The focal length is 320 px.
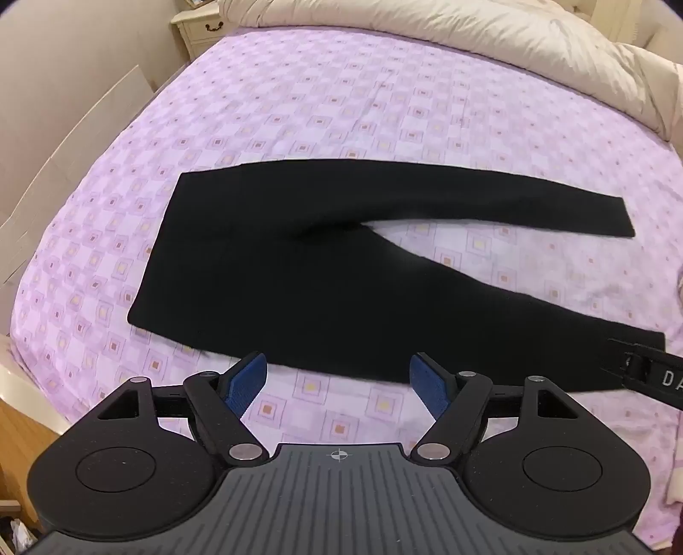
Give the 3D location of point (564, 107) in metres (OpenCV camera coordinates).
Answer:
(0.548, -0.454, 0.551)

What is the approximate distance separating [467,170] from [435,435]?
0.441 m

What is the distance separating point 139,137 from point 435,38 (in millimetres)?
806

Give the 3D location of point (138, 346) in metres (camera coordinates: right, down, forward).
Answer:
(-0.284, 0.081, 0.355)

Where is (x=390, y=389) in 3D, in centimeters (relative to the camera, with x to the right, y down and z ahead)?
(4.6, 10.8, 31.7)

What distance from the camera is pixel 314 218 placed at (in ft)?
1.276

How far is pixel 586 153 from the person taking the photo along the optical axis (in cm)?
48.2

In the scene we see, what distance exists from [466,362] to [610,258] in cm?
33.5

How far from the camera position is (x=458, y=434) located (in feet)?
0.222

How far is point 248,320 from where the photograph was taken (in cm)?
34.8

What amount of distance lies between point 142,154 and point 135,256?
10.50 inches

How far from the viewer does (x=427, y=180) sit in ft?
1.349

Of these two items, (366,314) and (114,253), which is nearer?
(366,314)

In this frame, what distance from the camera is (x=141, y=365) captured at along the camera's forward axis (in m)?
0.346

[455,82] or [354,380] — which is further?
[455,82]

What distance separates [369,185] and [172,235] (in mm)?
288

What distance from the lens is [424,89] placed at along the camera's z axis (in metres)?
0.550

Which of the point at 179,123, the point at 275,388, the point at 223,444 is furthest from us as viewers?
the point at 179,123

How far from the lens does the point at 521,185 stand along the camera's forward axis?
41.2 cm

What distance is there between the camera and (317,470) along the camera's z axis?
0.058 meters

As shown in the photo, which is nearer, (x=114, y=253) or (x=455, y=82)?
(x=114, y=253)

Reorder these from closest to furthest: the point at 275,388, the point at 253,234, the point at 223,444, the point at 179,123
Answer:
the point at 223,444, the point at 275,388, the point at 253,234, the point at 179,123

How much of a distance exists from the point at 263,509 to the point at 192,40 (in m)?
1.977
